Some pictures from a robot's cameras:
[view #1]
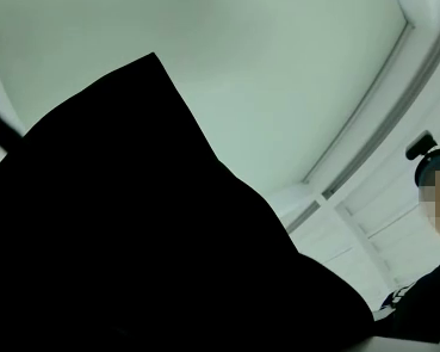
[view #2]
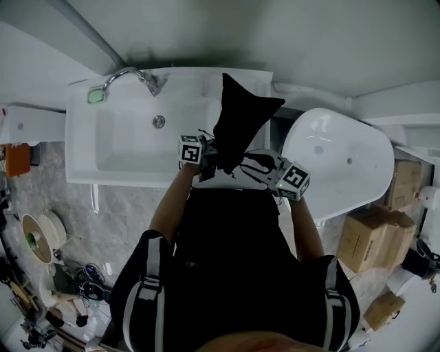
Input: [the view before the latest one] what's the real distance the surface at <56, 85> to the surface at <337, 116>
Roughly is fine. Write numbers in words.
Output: one hundred forty-two centimetres
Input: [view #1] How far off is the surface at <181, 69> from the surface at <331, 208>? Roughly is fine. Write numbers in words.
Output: one hundred eighty-three centimetres
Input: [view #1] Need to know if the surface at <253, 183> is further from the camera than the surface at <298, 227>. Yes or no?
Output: no
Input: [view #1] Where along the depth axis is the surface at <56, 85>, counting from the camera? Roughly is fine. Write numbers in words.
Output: twenty-seven centimetres
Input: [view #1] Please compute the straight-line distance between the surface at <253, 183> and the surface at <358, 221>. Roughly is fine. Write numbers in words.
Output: one hundred thirty-five centimetres
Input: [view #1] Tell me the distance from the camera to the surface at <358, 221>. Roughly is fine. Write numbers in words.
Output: one hundred sixty-two centimetres
